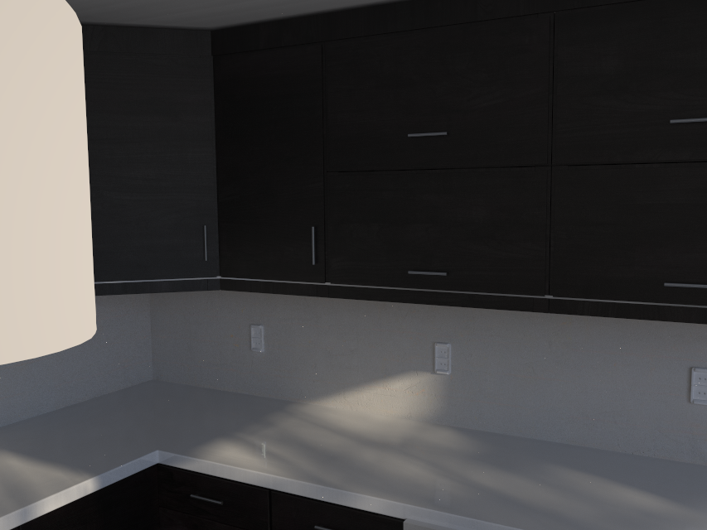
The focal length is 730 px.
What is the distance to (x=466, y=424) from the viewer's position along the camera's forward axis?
101 inches

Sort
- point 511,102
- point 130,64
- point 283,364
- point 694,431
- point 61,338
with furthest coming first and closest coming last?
point 283,364 → point 130,64 → point 694,431 → point 511,102 → point 61,338

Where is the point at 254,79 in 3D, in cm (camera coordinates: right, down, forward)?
(-33, -62, 247)

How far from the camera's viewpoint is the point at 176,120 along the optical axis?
253cm

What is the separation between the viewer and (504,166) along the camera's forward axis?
2.09m

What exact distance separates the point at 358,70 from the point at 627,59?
2.59 feet

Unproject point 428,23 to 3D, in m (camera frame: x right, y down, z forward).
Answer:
(0.22, -0.70, 2.15)

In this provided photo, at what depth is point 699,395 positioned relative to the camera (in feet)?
7.19

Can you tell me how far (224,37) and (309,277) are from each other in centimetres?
87

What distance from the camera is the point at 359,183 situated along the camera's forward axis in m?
2.31

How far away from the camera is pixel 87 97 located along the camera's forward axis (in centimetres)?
245

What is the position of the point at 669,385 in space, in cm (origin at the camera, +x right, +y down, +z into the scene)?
(96, 37, 223)

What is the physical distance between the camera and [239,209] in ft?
8.36

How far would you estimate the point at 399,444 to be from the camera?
7.91 ft

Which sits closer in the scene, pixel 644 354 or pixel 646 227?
pixel 646 227

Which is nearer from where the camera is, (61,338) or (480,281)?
(61,338)

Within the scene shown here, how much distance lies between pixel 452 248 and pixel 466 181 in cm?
20

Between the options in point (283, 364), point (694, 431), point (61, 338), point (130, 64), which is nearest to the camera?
point (61, 338)

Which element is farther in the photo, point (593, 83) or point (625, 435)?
point (625, 435)

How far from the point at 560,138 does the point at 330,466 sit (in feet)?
3.82

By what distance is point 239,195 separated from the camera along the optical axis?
8.34 ft

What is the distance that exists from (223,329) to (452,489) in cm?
136

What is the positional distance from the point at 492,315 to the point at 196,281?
1043 millimetres
